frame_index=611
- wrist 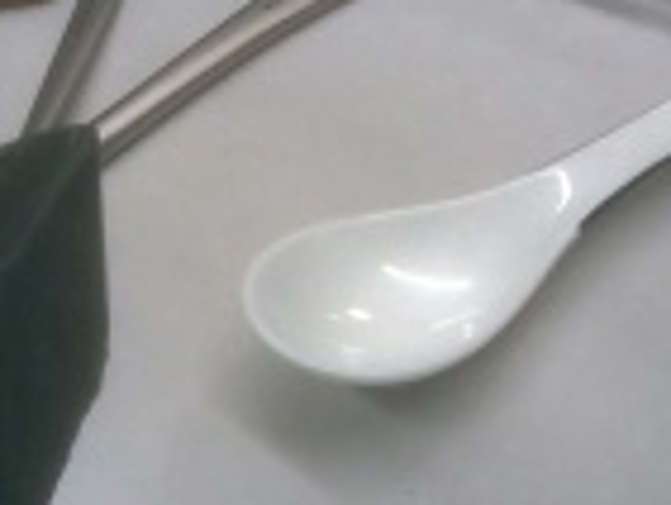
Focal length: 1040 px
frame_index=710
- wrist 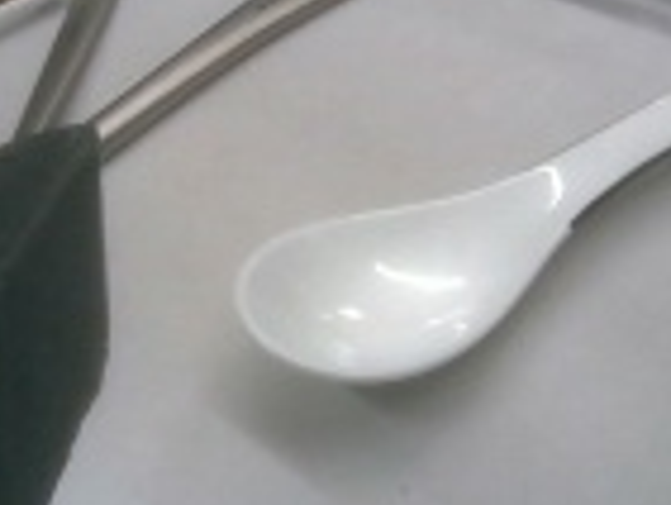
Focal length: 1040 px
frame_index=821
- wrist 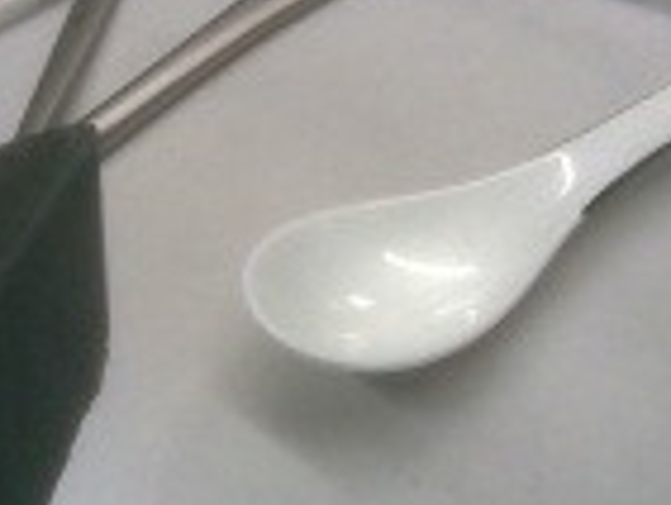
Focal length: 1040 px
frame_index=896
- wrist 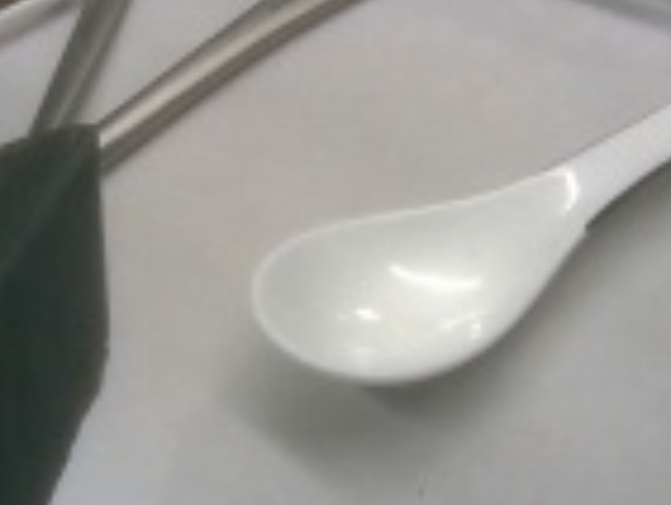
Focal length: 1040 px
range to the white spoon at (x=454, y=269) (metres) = 0.205
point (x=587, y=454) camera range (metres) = 0.188
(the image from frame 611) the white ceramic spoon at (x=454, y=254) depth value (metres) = 0.206
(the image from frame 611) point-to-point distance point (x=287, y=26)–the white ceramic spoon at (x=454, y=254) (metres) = 0.102
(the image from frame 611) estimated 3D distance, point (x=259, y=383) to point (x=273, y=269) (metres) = 0.024
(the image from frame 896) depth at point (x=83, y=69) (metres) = 0.281
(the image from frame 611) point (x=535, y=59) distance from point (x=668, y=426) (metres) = 0.105
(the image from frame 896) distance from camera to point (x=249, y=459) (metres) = 0.198
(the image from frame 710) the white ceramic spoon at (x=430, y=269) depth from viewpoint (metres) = 0.205
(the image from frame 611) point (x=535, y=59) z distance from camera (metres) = 0.258
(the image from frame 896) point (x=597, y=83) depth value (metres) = 0.250
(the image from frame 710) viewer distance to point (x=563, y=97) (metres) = 0.247
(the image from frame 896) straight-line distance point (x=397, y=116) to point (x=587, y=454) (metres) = 0.099
